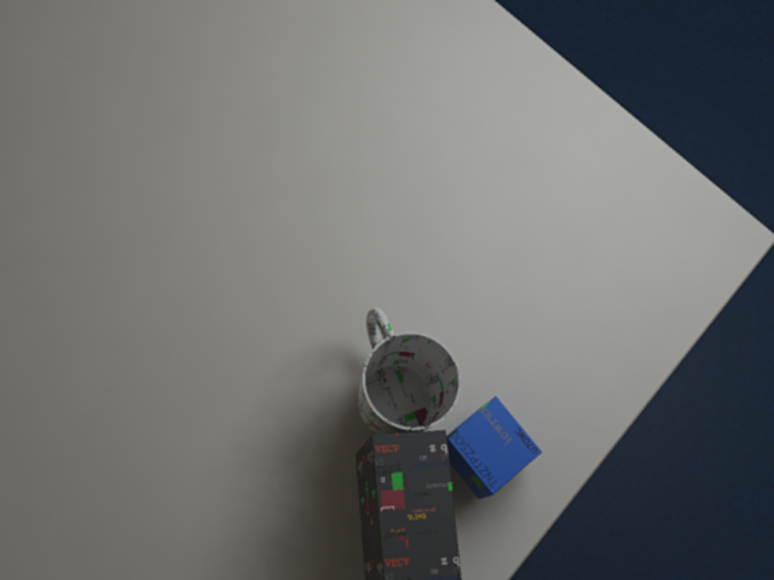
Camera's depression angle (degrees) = 72 degrees
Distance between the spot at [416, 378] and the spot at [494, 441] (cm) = 9.4 cm
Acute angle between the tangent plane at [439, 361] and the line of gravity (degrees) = 3 degrees
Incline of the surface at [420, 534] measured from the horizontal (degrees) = 0 degrees
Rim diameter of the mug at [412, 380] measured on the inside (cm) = 7.4 cm
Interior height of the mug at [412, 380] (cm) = 9.4 cm
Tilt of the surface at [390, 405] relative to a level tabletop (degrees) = 0 degrees
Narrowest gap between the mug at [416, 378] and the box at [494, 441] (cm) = 1.5 cm
